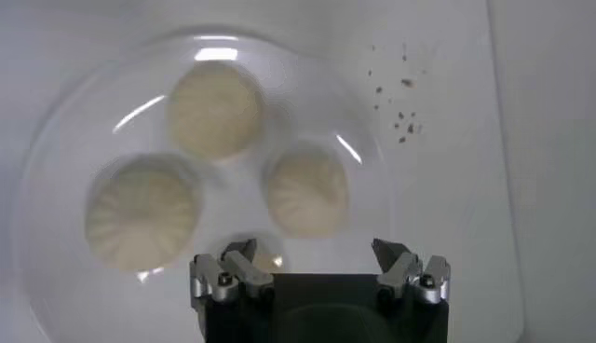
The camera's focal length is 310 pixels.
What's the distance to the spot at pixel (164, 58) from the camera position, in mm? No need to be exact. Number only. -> 259
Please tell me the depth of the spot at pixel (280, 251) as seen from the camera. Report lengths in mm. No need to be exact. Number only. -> 292
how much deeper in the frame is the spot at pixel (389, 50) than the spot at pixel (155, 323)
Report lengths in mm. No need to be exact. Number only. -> 71
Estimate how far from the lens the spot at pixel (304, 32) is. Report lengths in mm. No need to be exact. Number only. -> 306
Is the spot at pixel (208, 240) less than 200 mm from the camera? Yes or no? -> No.
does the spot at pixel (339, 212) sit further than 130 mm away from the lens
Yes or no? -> Yes.
